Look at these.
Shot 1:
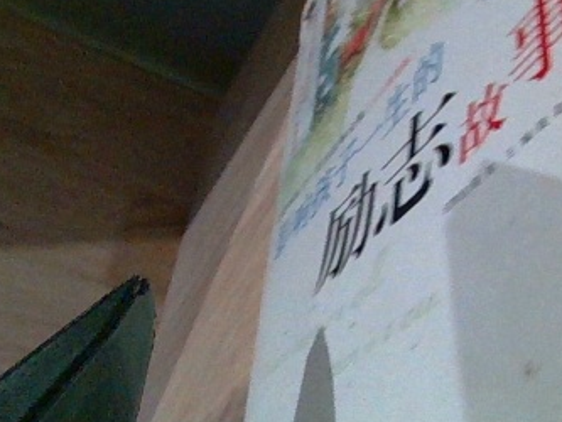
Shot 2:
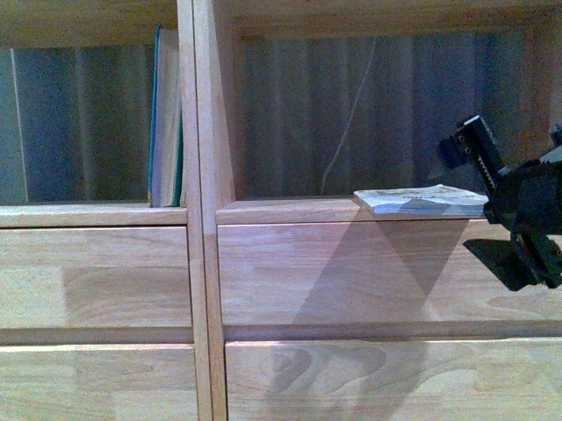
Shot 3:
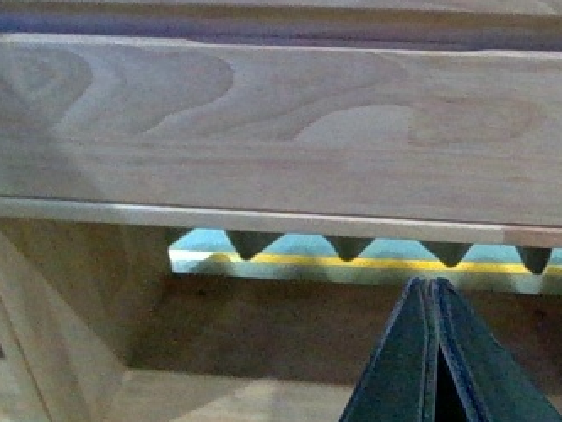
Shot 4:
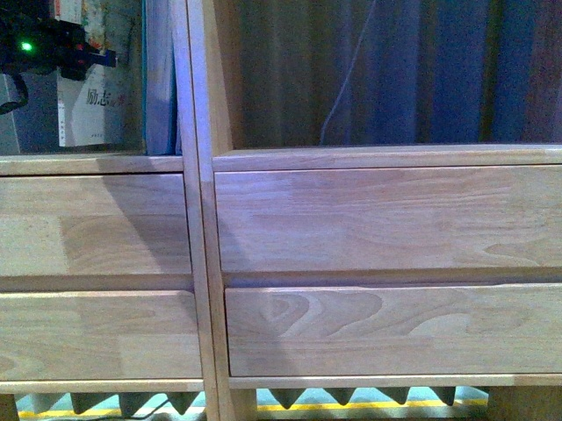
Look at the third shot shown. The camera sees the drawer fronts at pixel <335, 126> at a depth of 43.9 centimetres.
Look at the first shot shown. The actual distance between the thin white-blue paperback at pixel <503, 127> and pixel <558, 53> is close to 1.4 centimetres.
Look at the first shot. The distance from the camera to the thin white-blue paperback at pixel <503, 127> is 10.2 centimetres.
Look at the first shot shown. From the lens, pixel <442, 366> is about 9.8 centimetres away.
